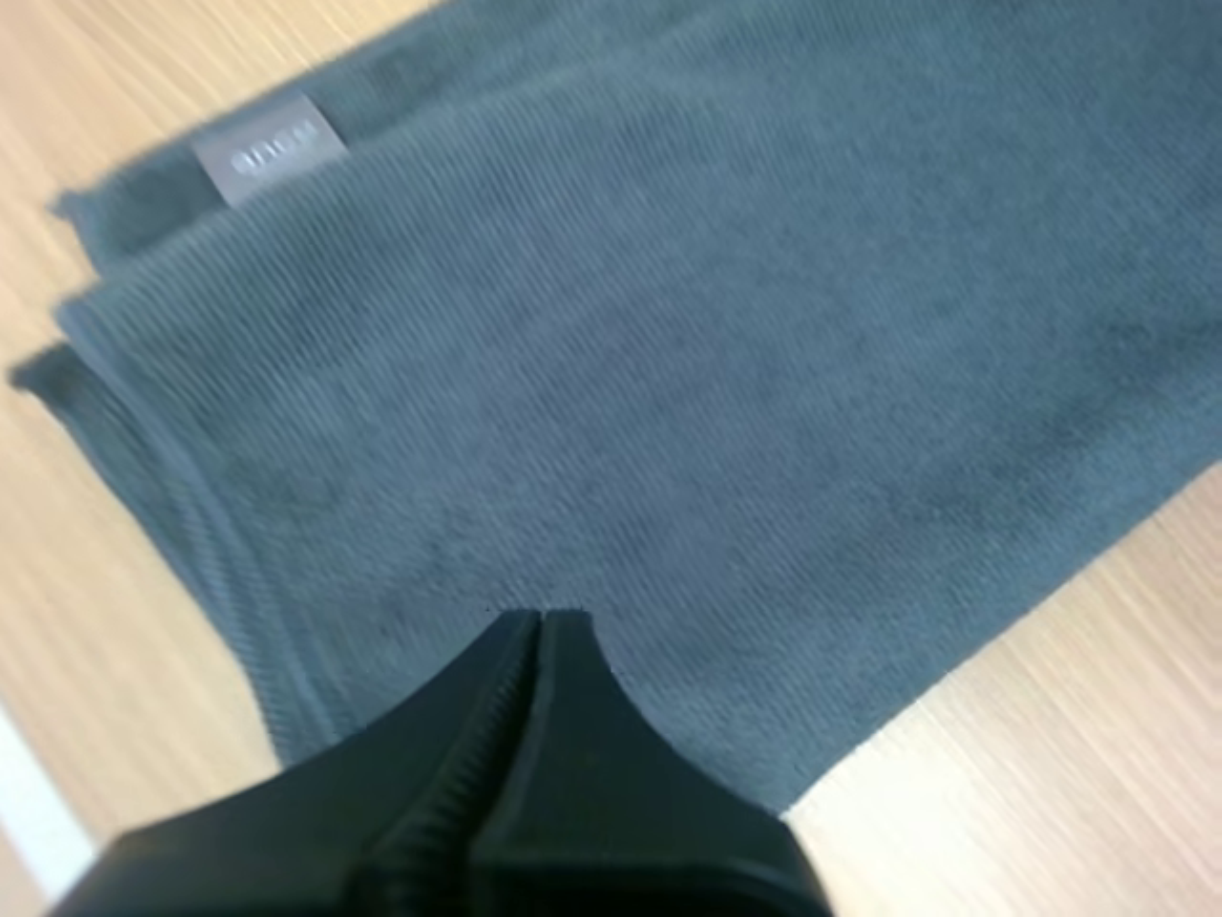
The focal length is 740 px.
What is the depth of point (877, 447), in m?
0.180
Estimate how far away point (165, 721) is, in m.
0.166
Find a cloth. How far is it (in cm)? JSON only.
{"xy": [726, 344], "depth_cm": 18.1}
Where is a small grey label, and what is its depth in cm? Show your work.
Position in the image: (273, 155)
Edge pixels: (208, 177), (324, 119)
Size in pixels = √((324 − 208)² + (177 − 119)²) = 130 px
True size ≈ 3.3 cm
Distance = focal length × true size ÷ size in pixels = 740 × 3.3 ÷ 130 = 18.8 cm
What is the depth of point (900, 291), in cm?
18.7
